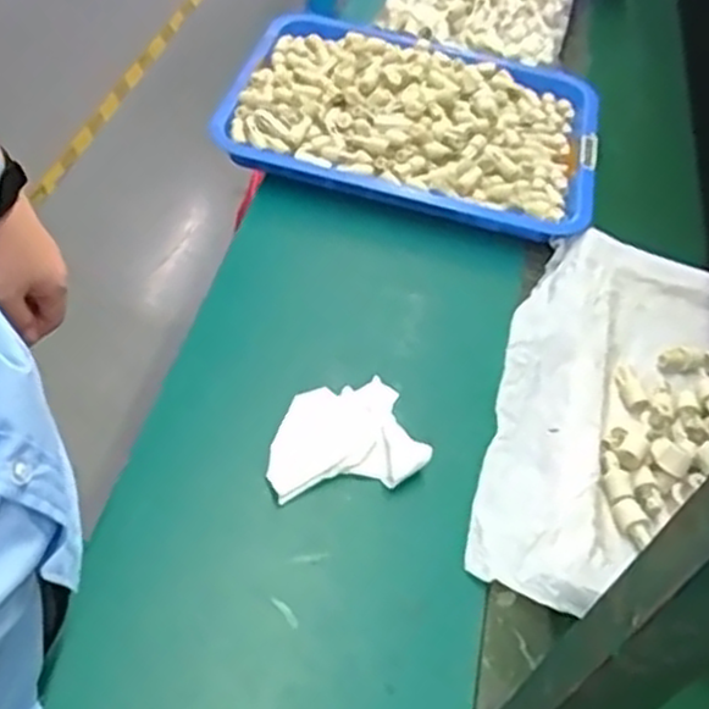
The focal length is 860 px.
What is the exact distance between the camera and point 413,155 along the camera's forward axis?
990mm

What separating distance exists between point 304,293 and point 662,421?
348 mm

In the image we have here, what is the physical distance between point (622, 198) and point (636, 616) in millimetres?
1107

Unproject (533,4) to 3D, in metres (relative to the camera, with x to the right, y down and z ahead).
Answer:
(0.250, -0.492, 1.233)

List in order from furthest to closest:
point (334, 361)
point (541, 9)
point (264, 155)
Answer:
1. point (541, 9)
2. point (264, 155)
3. point (334, 361)

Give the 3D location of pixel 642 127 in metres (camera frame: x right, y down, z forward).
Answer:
(0.445, -0.355, 1.390)

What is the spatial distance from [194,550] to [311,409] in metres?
0.17

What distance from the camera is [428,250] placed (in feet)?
3.12

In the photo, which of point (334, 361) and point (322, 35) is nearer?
point (334, 361)

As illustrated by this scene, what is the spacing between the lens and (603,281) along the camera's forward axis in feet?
2.96

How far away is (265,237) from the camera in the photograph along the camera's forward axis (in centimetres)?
88.7

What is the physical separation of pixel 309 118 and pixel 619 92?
0.66 meters

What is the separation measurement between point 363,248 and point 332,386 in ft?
0.66

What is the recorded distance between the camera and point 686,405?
828 millimetres

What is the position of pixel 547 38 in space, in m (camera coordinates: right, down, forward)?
(0.261, -0.433, 1.204)

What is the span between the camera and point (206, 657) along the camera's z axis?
61.1 centimetres

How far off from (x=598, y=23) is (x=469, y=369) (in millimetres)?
929

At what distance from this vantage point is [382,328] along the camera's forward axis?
842 mm

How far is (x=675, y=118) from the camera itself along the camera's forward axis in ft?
4.43

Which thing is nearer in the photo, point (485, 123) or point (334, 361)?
point (334, 361)

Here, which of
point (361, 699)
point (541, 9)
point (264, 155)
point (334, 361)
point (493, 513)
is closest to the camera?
point (361, 699)

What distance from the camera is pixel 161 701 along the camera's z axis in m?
0.59

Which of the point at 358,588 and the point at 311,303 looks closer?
the point at 358,588
